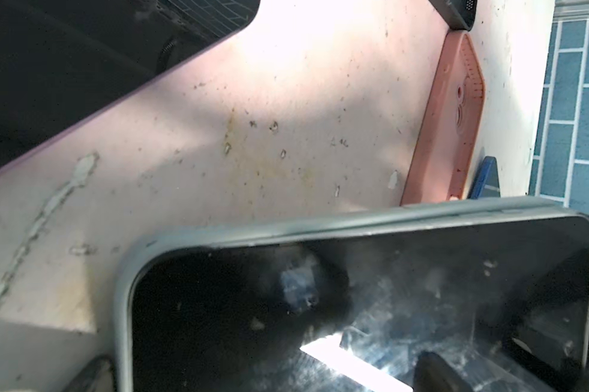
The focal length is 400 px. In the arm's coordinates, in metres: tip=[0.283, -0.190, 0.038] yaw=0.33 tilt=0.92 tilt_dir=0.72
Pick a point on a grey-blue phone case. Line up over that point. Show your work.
Grey-blue phone case: at (128, 337)
Spot straight below the gripper: (250, 368)
Gap right in the image ≈ -0.021 m
Gap up in the image ≈ 0.012 m
Image right, in the arm's axes = (cos(yaw), sin(yaw)) = (cos(0.33), sin(0.33)) = (0.946, 0.324)
Image up, in the arm's axes = (-sin(yaw), cos(yaw)) = (-0.324, 0.946)
Move = gap right * image right + gap up * image up = -0.021 * (0.946, 0.324) + 0.012 * (-0.324, 0.946) = (-0.024, 0.005) m
Target = tip + move = (0.283, -0.190) + (-0.024, 0.005) = (0.259, -0.185) m
Distance to move = sqrt((-0.024)^2 + 0.005^2) = 0.025 m
Lined up already (within 0.02 m)? 0.025 >= 0.02, so no
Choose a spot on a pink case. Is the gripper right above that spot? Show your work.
Pink case: at (455, 118)
Spot straight below the gripper: (250, 368)
Gap right in the image ≈ 0.251 m
Gap up in the image ≈ 0.031 m
Image right, in the arm's axes = (cos(yaw), sin(yaw)) = (cos(0.33), sin(0.33)) = (0.946, 0.324)
Image up, in the arm's axes = (-sin(yaw), cos(yaw)) = (-0.324, 0.946)
Move = gap right * image right + gap up * image up = 0.251 * (0.946, 0.324) + 0.031 * (-0.324, 0.946) = (0.227, 0.111) m
Target = tip + move = (0.283, -0.190) + (0.227, 0.111) = (0.510, -0.079) m
Distance to move = sqrt(0.227^2 + 0.111^2) = 0.253 m
Lined up (within 0.02 m)? 0.253 >= 0.02, so no
